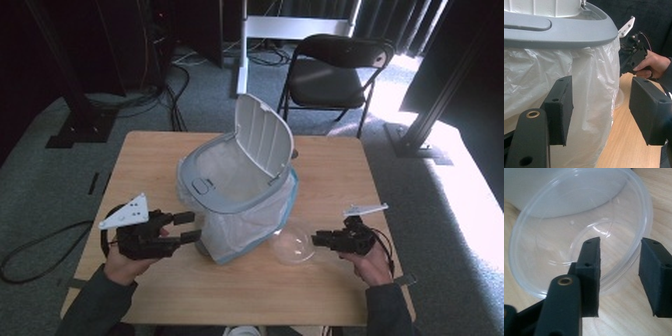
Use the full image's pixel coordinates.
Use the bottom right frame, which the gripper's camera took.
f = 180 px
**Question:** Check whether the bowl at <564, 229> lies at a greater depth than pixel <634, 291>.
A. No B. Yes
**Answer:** B

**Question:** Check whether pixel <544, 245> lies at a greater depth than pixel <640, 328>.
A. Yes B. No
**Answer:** A

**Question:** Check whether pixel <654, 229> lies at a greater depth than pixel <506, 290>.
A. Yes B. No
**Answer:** B

